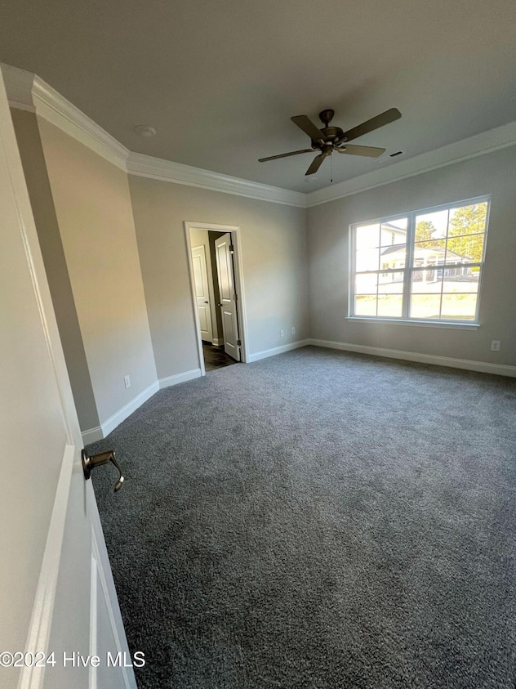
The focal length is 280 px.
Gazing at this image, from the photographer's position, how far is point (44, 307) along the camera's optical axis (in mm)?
604

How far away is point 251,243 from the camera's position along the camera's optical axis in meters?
4.32

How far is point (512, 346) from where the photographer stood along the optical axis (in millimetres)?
3244

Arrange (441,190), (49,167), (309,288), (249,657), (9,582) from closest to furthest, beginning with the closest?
(9,582) < (249,657) < (49,167) < (441,190) < (309,288)

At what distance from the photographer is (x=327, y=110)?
7.87ft

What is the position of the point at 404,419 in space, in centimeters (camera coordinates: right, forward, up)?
(134, 253, -69)

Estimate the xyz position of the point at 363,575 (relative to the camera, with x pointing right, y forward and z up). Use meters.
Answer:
(0.48, 1.27, -1.06)

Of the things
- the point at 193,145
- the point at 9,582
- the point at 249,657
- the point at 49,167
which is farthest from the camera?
the point at 193,145

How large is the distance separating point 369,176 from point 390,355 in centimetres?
268

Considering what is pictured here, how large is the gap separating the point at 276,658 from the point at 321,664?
0.16 metres

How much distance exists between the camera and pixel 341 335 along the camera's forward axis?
4.94 metres

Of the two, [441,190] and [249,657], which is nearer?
[249,657]

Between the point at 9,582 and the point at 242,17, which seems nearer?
the point at 9,582

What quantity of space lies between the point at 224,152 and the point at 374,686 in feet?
13.2

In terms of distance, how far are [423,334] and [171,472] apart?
12.3 feet

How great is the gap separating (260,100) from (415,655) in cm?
342

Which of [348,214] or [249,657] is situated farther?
[348,214]

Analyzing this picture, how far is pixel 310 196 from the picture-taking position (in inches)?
190

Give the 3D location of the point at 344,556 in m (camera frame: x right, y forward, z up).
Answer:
(0.43, 1.36, -1.04)

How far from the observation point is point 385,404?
9.34 ft

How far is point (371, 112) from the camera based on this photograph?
8.19 feet

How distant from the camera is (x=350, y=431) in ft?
7.85

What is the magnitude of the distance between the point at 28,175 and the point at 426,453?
358 centimetres
